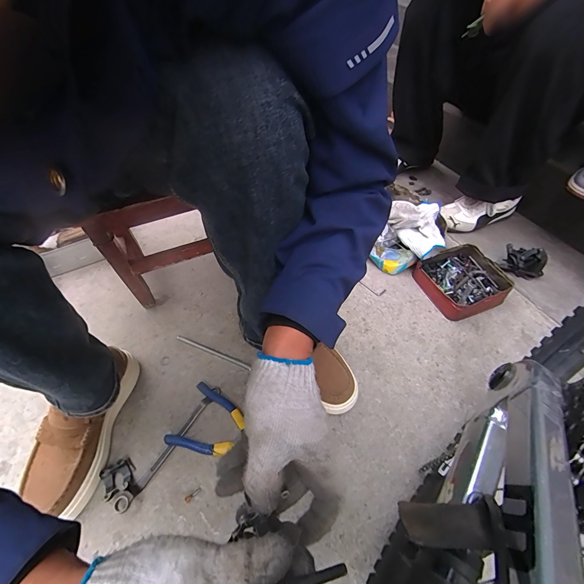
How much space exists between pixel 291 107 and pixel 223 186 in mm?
81

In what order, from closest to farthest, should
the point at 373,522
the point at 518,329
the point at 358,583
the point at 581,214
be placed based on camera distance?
the point at 358,583, the point at 373,522, the point at 518,329, the point at 581,214

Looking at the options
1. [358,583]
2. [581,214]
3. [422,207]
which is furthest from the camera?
[581,214]

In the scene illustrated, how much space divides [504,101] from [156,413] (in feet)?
3.167

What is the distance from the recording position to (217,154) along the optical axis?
0.746 feet

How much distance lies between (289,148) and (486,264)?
2.145 ft

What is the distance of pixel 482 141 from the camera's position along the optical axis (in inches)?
32.57

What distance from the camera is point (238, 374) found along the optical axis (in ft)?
1.952

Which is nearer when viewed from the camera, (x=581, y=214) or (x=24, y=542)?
(x=24, y=542)

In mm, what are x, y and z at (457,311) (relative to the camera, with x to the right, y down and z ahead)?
(344, 40, 628)

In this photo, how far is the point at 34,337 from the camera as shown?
307 millimetres

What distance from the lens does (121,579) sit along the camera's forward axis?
0.597 feet

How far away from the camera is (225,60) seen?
0.630 ft

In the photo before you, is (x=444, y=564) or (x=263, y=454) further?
(x=263, y=454)

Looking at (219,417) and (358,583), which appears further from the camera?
(219,417)

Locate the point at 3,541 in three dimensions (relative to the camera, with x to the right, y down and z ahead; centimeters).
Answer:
(-18.3, 15.8, 19.2)

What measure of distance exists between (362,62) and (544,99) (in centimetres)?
63.7

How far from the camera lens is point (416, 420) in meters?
0.531

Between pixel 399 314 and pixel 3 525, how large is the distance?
2.126 feet

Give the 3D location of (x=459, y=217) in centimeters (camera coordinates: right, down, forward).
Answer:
(45.4, -20.1, 81.8)

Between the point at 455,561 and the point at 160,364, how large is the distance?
57.8 cm

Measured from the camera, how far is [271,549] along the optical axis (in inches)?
8.00

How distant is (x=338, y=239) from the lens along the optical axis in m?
0.312
